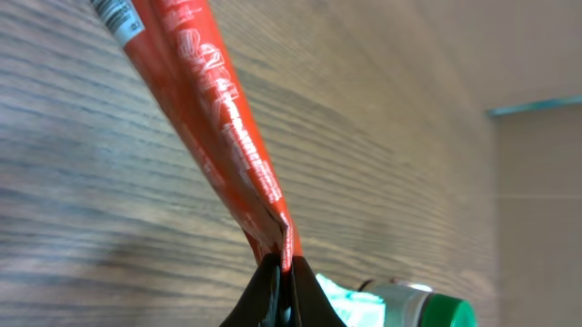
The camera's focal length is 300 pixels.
the point at [458, 179] camera distance: 51.2 centimetres.
the point at [180, 247] camera distance: 16.5 centimetres.
the point at [45, 145] camera range: 12.7 centimetres.
the point at [21, 131] camera depth: 12.3 centimetres.
